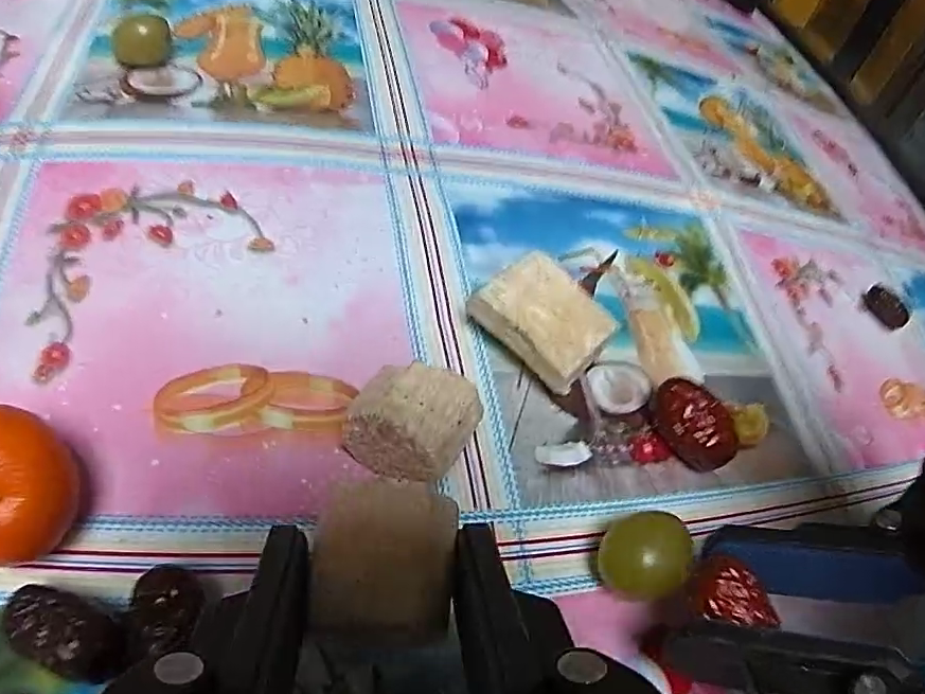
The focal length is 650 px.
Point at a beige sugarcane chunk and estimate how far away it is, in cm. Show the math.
Pixel: (536, 309)
Edge pixels: (497, 275), (592, 361)
Size in pixels = √((592 - 497)² + (361 - 275)²) = 128 px
True size ≈ 3.5 cm
Distance = focal length × true size / size in pixels = 650 × 3.5 / 128 = 17.8 cm
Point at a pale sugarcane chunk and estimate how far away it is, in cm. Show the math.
Pixel: (412, 420)
Edge pixels: (361, 390), (461, 450)
Size in pixels = √((461 - 361)² + (450 - 390)²) = 117 px
True size ≈ 2.7 cm
Distance = focal length × true size / size in pixels = 650 × 2.7 / 117 = 15.0 cm
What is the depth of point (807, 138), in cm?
36.6
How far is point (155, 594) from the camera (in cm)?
12.2
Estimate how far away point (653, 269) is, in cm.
23.5
